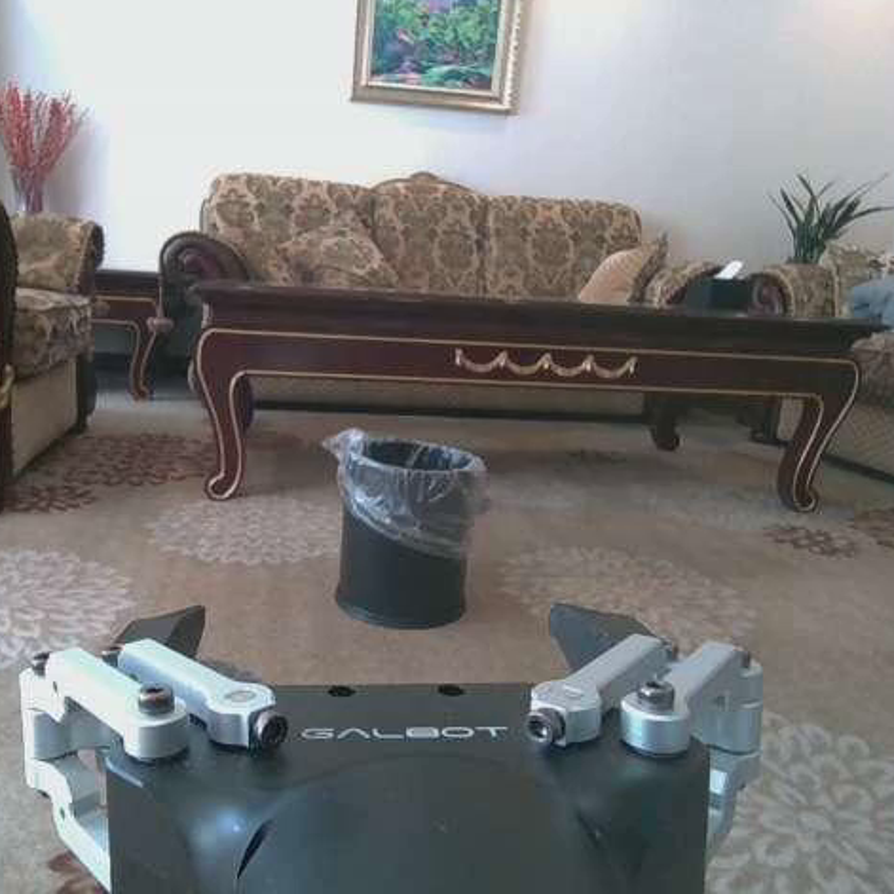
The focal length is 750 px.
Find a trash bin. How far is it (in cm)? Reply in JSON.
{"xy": [410, 494], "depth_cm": 114.9}
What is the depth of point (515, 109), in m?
3.656
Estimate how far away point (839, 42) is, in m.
3.736
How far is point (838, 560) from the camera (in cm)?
162.8
